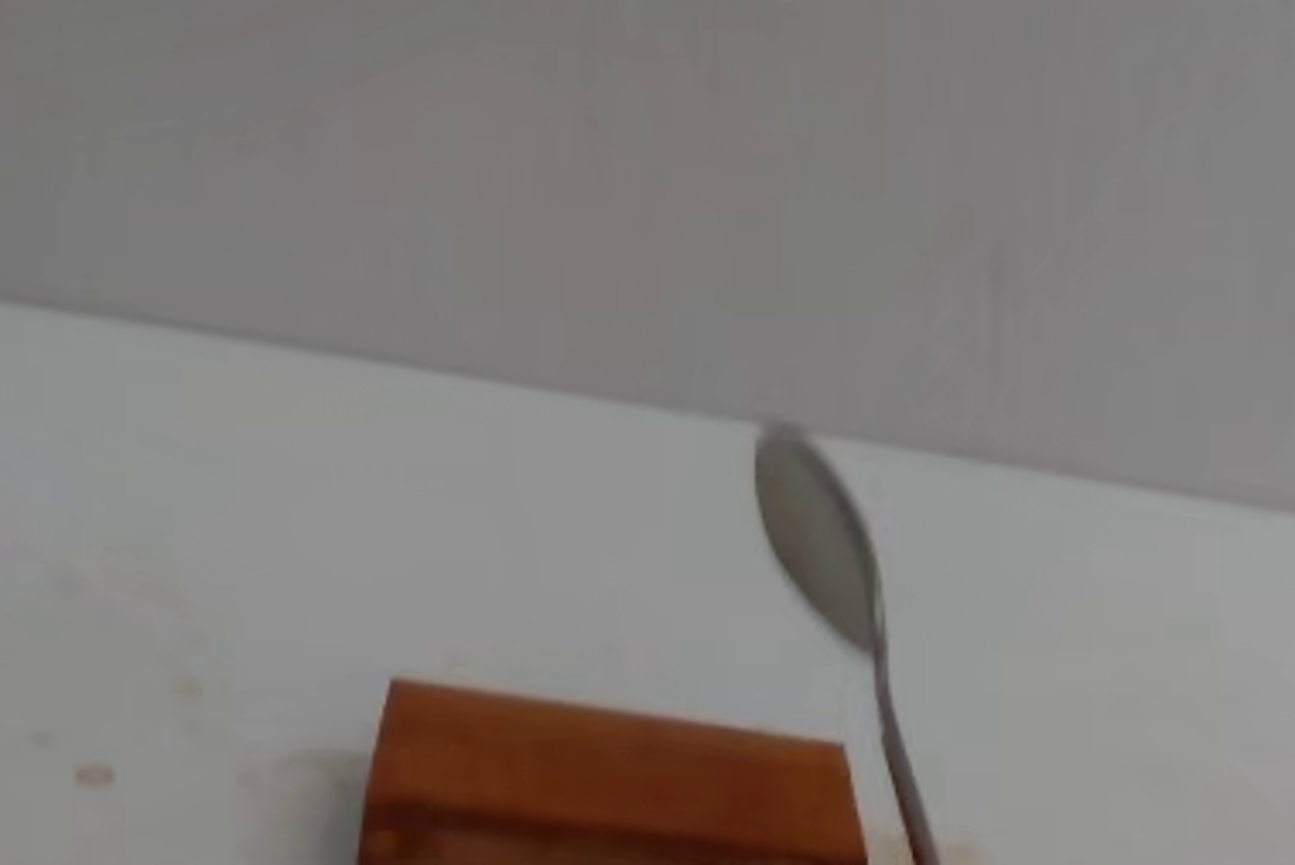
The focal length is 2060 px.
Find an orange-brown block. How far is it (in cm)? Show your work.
Position in the image: (490, 781)
Endpoints: (366, 792), (867, 864)
Apparent size = sqrt((867 - 366)^2 + (864 - 792)^2) = 506 px
True size ≈ 6.1 cm
Distance from the camera = focal length * true size / apparent size = 2060 * 6.1 / 506 = 24.8 cm
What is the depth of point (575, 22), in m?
0.412
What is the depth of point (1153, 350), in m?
0.417
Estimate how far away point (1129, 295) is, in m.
0.414
